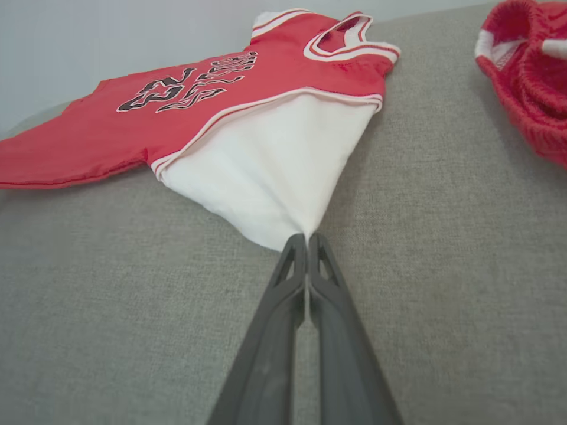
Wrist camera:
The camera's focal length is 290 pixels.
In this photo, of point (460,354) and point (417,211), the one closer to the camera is point (460,354).
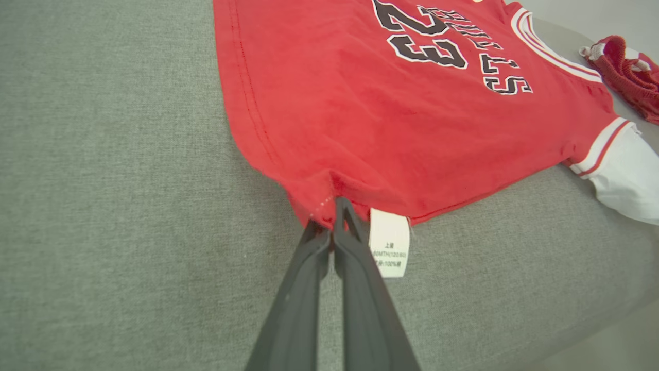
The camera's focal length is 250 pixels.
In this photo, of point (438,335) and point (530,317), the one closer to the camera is point (438,335).
